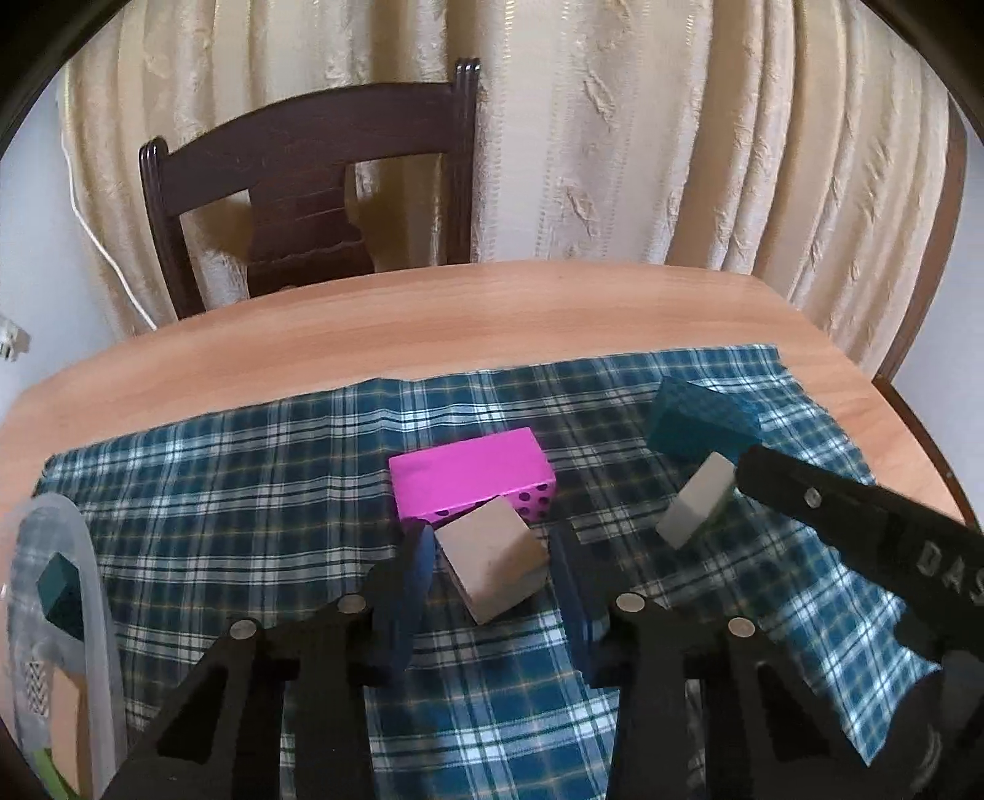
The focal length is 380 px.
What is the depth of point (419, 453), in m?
0.144
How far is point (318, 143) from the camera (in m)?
0.266
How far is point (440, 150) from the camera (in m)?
0.297
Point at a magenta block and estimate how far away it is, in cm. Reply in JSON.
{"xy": [471, 484], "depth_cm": 13.6}
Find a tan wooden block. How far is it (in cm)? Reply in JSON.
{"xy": [492, 567], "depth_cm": 11.5}
